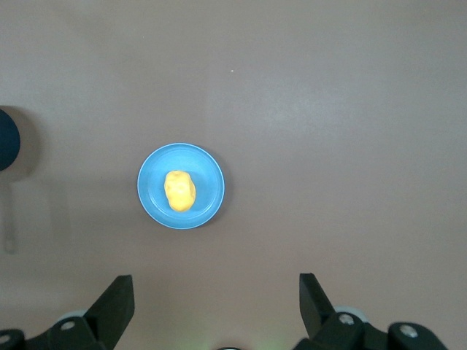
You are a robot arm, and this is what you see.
From the image, the width of the plate at (185, 157) is estimated at 199 mm.
